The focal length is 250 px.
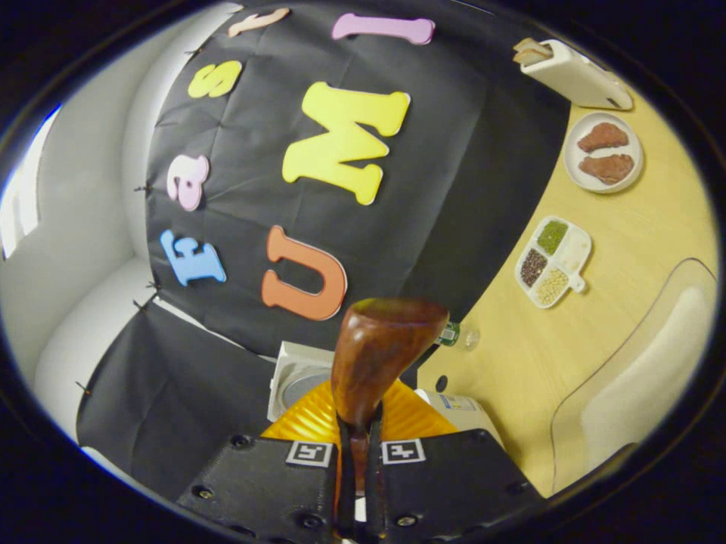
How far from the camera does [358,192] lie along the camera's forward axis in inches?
24.35

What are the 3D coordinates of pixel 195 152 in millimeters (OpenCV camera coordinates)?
(-605, -504, 624)

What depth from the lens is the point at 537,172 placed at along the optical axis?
459mm

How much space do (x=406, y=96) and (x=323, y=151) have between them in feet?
0.929

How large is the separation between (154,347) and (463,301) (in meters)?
1.550

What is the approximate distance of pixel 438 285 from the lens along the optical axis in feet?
2.254

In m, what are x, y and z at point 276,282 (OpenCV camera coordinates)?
(-0.292, 0.041, 0.783)

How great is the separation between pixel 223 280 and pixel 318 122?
2.283 ft

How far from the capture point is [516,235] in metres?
0.561

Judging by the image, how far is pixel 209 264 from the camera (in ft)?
2.601

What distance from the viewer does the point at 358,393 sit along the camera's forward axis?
0.082 m

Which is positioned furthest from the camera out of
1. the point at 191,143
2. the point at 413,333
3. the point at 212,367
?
the point at 212,367

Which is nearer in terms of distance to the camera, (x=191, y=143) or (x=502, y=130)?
(x=502, y=130)

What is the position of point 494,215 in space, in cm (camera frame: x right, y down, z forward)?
(34.6, -16.8, 55.3)

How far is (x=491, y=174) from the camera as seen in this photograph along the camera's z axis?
50.2 cm

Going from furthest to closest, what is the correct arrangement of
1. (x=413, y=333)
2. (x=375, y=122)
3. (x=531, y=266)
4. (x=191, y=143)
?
(x=191, y=143) → (x=375, y=122) → (x=531, y=266) → (x=413, y=333)

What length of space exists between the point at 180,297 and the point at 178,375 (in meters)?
0.556

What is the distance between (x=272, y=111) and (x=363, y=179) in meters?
0.380

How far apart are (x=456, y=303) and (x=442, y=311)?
2.229 feet

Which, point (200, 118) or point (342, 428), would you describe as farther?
point (200, 118)

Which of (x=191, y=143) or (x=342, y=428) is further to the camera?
(x=191, y=143)

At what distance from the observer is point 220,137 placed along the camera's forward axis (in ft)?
1.937

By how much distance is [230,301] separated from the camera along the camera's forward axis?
0.829 meters
